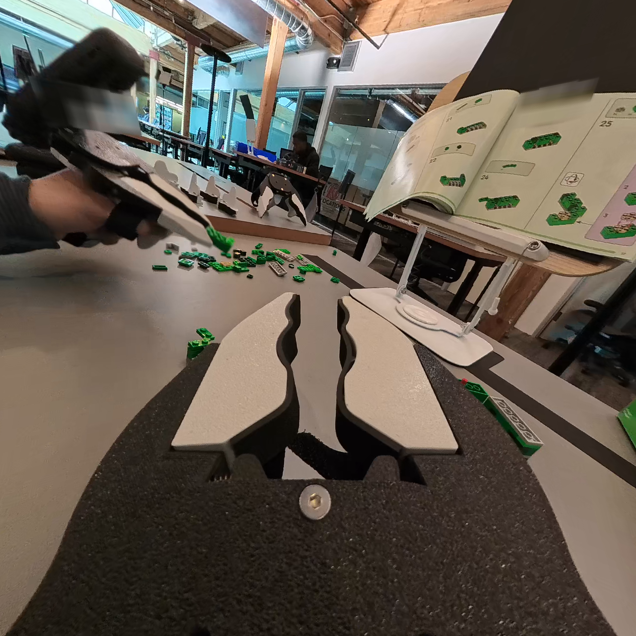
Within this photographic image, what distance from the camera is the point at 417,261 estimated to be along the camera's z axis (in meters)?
1.796

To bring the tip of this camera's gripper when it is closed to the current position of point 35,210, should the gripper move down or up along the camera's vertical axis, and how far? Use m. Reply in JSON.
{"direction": "up", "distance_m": 0.083}

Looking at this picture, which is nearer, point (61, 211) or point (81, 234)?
point (61, 211)

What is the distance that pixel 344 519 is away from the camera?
4.7 cm

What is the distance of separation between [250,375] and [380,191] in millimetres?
467

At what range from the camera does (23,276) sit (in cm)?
25.3

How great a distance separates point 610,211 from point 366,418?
395 mm

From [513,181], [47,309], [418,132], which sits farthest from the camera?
[418,132]

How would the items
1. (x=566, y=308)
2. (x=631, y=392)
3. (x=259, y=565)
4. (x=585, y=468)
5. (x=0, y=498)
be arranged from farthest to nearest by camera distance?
(x=566, y=308) > (x=631, y=392) > (x=585, y=468) > (x=0, y=498) > (x=259, y=565)

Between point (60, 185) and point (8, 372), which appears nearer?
point (8, 372)

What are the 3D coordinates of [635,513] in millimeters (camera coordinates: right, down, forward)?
(264, 163, 222)

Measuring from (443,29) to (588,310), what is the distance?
3967 mm

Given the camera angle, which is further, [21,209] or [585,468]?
[585,468]

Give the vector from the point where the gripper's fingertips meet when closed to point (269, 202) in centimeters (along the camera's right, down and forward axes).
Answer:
(-12.9, -29.5, 56.3)

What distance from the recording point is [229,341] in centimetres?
9.5

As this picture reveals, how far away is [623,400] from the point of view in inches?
87.63

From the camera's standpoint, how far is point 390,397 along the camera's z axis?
0.246 ft

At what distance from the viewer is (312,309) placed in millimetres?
380

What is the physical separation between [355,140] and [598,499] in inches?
230.08

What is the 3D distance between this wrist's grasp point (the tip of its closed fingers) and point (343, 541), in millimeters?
109

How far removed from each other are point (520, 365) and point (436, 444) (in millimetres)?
475

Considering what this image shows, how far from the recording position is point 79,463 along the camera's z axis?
137 mm

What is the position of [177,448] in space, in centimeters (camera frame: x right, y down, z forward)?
(-3.3, 3.0, 6.2)

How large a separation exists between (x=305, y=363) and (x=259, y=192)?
675mm

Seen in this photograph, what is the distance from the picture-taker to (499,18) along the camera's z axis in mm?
3062

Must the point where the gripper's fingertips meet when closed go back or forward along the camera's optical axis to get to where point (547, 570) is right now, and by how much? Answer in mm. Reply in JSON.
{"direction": "back", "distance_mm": 99}

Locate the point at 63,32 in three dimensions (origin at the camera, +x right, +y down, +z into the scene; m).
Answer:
(-4.533, -5.082, 4.758)
